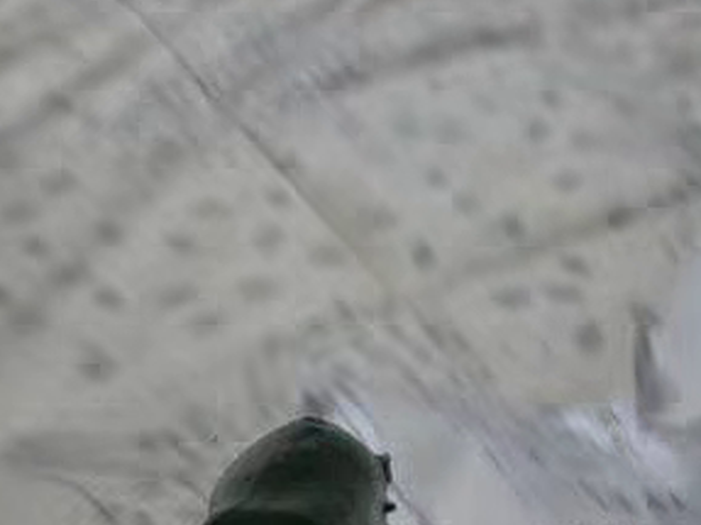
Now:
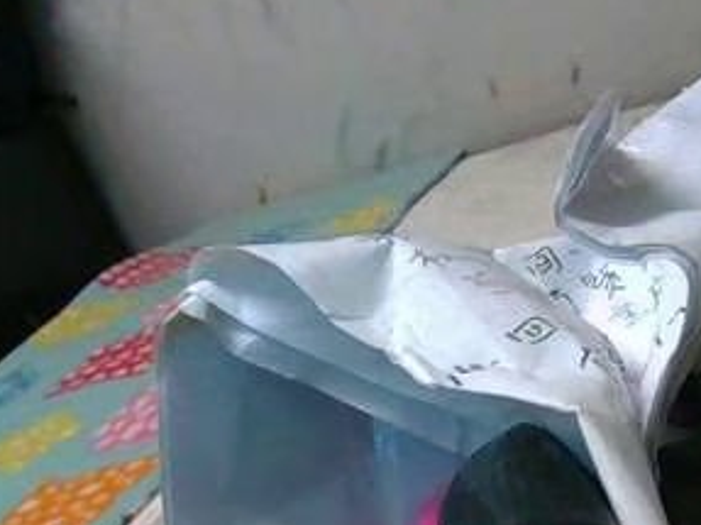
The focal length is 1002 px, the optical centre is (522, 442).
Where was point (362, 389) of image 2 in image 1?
moved
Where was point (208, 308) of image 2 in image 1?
moved
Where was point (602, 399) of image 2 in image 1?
moved
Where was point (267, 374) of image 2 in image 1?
moved
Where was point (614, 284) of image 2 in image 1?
moved
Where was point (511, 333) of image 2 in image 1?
moved
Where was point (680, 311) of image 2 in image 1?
moved
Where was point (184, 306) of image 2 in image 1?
moved
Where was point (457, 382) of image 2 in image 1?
moved
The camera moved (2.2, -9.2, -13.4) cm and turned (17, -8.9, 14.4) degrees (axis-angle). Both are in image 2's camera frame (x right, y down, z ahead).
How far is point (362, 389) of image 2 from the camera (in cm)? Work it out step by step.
In image 1: it moved, so can't triangulate
Depth ≈ 11.1 cm
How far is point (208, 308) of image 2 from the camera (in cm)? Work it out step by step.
In image 1: it moved, so can't triangulate
Depth ≈ 10.9 cm
